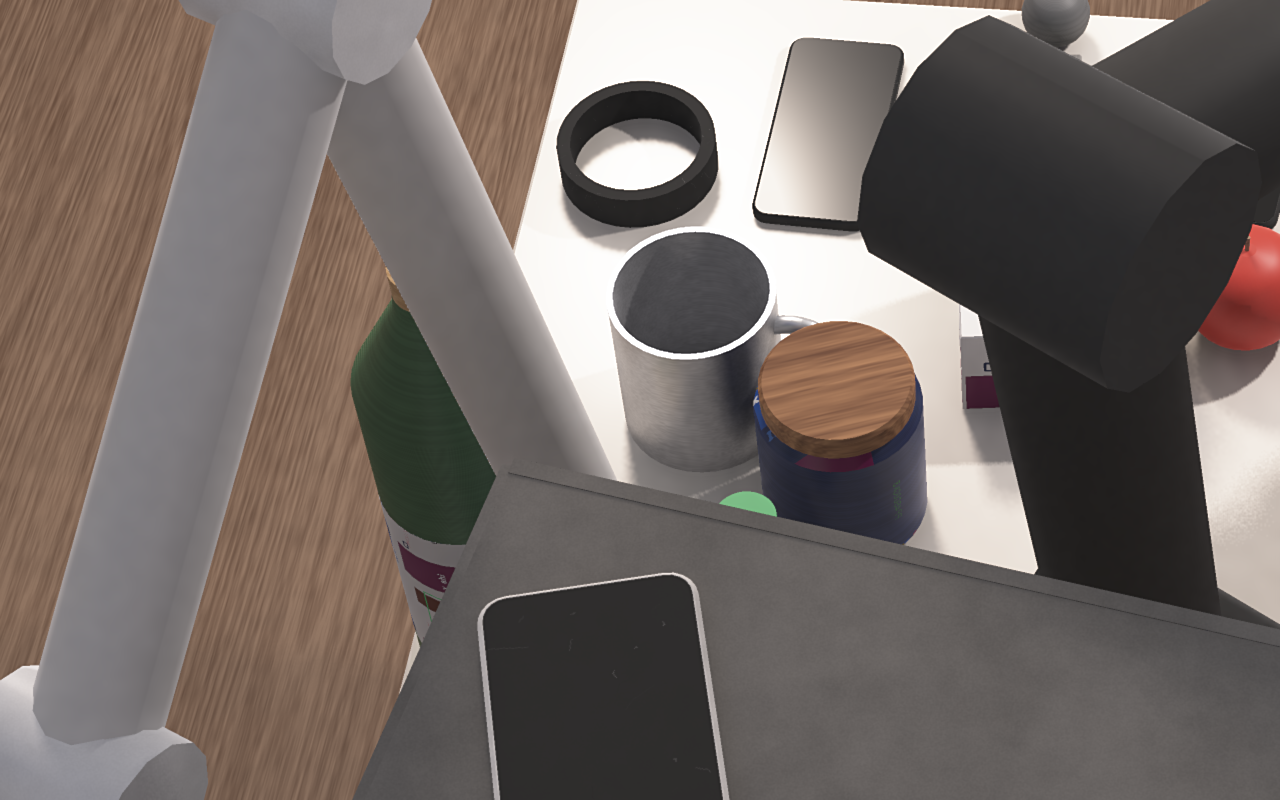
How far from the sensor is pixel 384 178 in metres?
1.184

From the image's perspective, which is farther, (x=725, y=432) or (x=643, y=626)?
(x=725, y=432)

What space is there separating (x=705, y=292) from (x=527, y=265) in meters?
0.133

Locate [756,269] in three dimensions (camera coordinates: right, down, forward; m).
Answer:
(0.062, -0.069, 1.756)

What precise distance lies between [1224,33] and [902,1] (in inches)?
68.85

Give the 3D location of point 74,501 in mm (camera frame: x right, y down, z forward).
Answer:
(-461, 83, 2704)

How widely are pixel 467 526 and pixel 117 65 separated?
153.0 centimetres

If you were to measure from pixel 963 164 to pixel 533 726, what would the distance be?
24.6cm

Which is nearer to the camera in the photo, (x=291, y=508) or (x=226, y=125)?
(x=226, y=125)

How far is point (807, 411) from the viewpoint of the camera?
166.5cm

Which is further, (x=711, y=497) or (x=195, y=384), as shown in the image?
(x=711, y=497)

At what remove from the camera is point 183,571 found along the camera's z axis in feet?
3.687

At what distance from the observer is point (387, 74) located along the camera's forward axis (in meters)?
1.139

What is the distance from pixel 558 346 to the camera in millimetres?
1846

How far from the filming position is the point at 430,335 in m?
1.296

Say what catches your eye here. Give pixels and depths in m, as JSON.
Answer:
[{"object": "jar", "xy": [843, 431], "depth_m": 1.656}, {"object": "phone", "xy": [825, 131], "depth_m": 1.914}]

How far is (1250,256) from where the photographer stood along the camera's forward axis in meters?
1.758

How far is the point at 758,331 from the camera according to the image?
1715mm
